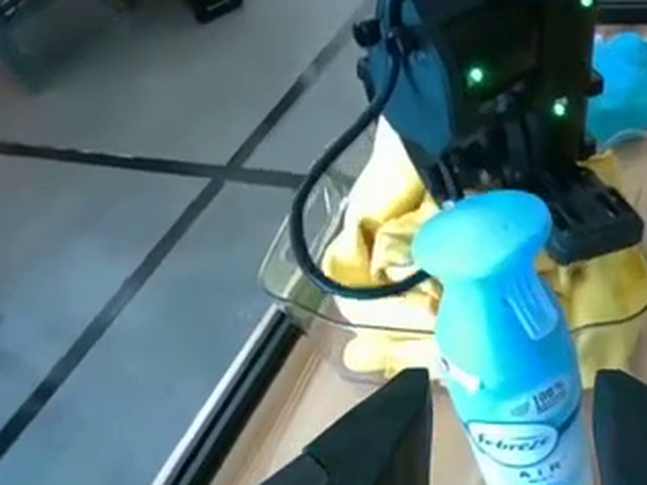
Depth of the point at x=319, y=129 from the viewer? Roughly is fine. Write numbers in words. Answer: Eight feet
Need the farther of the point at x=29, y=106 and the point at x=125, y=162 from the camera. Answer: The point at x=29, y=106
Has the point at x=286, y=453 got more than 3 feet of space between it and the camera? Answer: No
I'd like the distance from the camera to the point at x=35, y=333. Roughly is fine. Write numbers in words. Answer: Seven feet
